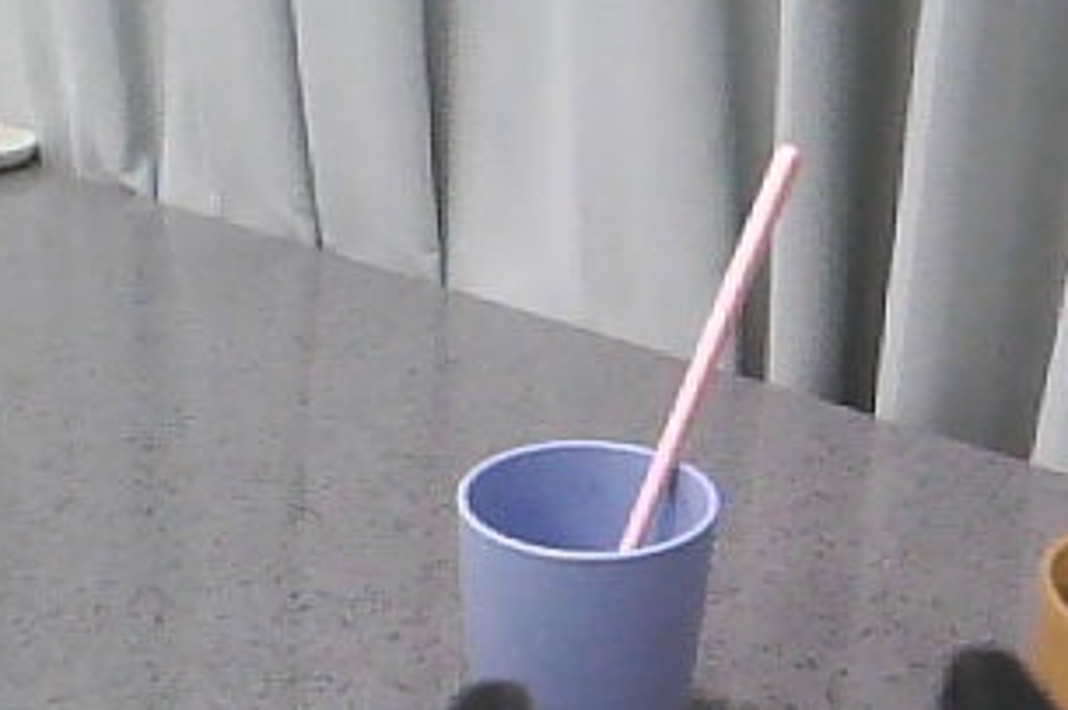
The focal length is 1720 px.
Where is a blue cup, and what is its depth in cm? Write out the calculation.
Position in the image: (590, 624)
Edge pixels: (467, 636), (698, 636)
Size in the image = 698 - 467 = 231 px
Actual size ≈ 6.9 cm
Distance = focal length × actual size / size in the image = 1720 × 6.9 / 231 = 51.4 cm
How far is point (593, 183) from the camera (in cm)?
90.4
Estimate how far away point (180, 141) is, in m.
1.077
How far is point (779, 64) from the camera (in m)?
0.857
